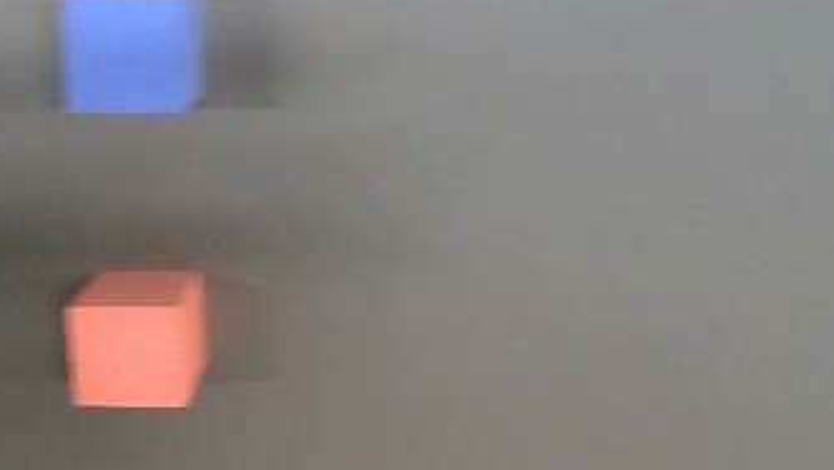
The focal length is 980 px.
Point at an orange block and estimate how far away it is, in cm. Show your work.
Pixel: (134, 338)
Edges: (136, 272), (136, 408)
Span in the image = 408 − 272 = 136 px
Actual span ≈ 7.8 cm
Distance from the camera = focal length × actual span ÷ span in the image = 980 × 7.8 ÷ 136 = 56.2 cm
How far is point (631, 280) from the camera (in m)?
0.564
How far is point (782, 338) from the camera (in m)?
0.566
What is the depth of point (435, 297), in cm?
57.6
